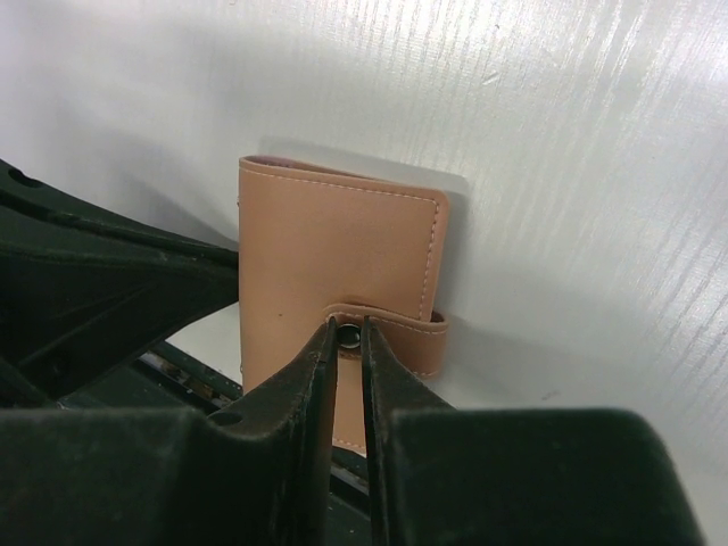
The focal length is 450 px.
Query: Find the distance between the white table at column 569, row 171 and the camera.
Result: 126 millimetres
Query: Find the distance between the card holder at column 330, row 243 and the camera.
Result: 145 millimetres
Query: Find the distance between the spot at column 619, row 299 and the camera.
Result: 130 millimetres
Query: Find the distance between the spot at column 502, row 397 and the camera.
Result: 156 millimetres
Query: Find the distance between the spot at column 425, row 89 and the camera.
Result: 136 millimetres
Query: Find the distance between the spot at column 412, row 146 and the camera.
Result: 143 millimetres
